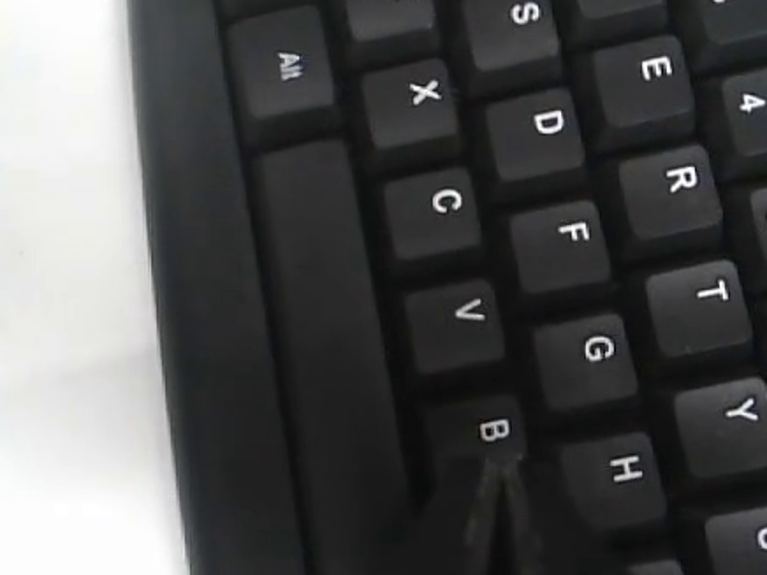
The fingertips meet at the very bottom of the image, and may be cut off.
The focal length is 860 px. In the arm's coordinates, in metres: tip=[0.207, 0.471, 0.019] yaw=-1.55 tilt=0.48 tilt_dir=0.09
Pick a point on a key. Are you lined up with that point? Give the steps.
Key: at (277, 51)
Where the gripper would land: (500, 556)
Offset right in the picture ≈ -0.038 m
Offset up in the picture ≈ 0.082 m
Picture right, in the arm's axes = (cos(yaw), sin(yaw)) = (cos(-1.55), sin(-1.55)) = (0.021, -1.000)
Picture up, in the arm's axes = (-sin(yaw), cos(yaw)) = (1.000, 0.021)
Move = offset right × picture right + offset up × picture up = -0.038 × (0.021, -1.000) + 0.082 × (1.000, 0.021) = (0.081, 0.040) m
Target = tip + move = (0.207, 0.471) + (0.081, 0.040) = (0.288, 0.511) m
Distance to move = √(0.081² + 0.040²) = 0.090 m
Lined up (within 0.02 m)? 0.090 ≥ 0.02, so no
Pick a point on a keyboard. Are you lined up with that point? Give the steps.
Keyboard: at (672, 220)
Where the gripper would land: (500, 556)
Offset right in the picture ≈ 0.027 m
Offset up in the picture ≈ 0.052 m
Picture right, in the arm's axes = (cos(yaw), sin(yaw)) = (cos(-1.55), sin(-1.55)) = (0.021, -1.000)
Picture up, in the arm's axes = (-sin(yaw), cos(yaw)) = (1.000, 0.021)
Move = offset right × picture right + offset up × picture up = 0.027 × (0.021, -1.000) + 0.052 × (1.000, 0.021) = (0.053, -0.026) m
Target = tip + move = (0.207, 0.471) + (0.053, -0.026) = (0.260, 0.445) m
Distance to move = √(0.053² + (-0.026)²) = 0.059 m
Lined up (within 0.02 m)? 0.059 ≥ 0.02, so no
